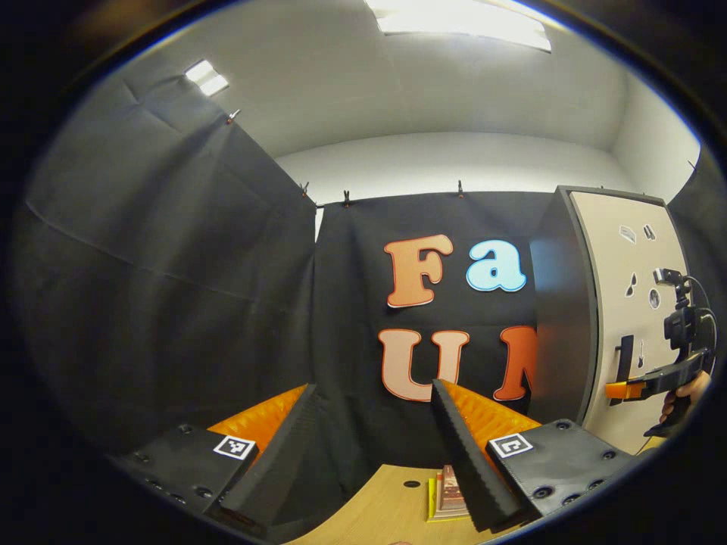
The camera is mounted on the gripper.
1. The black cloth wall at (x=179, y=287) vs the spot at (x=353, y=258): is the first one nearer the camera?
Yes
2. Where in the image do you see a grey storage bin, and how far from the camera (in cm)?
Not in view
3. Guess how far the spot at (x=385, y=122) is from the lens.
Approx. 187cm
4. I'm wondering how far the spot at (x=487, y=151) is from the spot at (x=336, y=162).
Approx. 138cm
